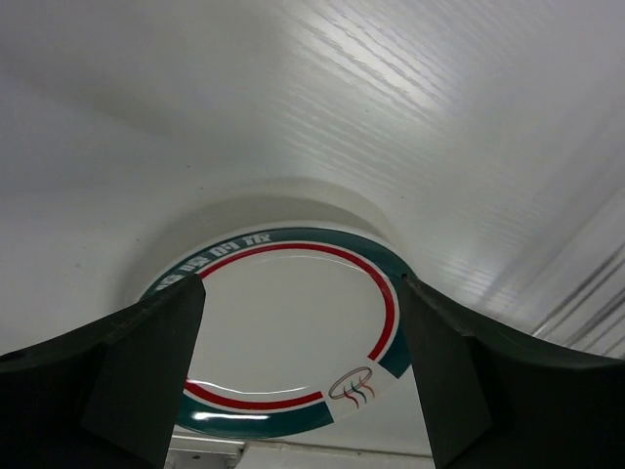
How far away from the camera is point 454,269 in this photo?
26.7cm

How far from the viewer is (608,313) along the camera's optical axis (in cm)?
33.9

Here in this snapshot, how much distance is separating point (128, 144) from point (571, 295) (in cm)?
34.1

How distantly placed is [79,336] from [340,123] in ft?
0.484

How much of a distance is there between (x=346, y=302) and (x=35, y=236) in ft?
0.594

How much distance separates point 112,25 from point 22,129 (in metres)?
0.061

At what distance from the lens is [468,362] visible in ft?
0.263

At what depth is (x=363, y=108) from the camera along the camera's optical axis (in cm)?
19.0

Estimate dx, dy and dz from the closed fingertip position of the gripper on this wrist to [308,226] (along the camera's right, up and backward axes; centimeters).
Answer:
(0.2, 2.3, -5.3)

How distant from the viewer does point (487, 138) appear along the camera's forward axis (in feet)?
0.700

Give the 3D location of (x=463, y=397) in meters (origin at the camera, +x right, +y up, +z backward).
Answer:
(0.032, -0.035, -0.083)

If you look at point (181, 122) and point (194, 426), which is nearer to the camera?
point (181, 122)

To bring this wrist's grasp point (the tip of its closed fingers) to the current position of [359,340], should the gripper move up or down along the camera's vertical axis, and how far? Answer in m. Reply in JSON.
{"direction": "down", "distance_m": 0.060}

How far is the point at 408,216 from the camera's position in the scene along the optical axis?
233mm

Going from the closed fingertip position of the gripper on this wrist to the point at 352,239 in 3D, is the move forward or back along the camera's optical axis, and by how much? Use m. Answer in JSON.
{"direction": "forward", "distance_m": 0.065}

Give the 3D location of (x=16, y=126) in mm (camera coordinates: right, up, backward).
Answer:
(-130, 47, -164)

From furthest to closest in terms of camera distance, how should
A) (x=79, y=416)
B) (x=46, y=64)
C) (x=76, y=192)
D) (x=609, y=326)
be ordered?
(x=609, y=326), (x=76, y=192), (x=46, y=64), (x=79, y=416)

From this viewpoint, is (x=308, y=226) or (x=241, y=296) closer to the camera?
(x=308, y=226)

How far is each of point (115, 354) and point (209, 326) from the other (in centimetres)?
16.8

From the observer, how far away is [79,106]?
0.164m

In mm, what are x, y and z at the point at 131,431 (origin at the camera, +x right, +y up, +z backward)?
(-44, -47, -90)

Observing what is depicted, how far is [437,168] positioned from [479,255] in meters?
0.082

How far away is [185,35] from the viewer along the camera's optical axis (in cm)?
15.8

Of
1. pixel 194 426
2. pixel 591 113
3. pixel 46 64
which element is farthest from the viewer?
pixel 194 426

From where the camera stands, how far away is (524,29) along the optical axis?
0.183 m

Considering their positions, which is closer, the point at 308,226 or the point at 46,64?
the point at 46,64

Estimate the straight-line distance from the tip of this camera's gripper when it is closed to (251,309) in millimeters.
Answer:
106
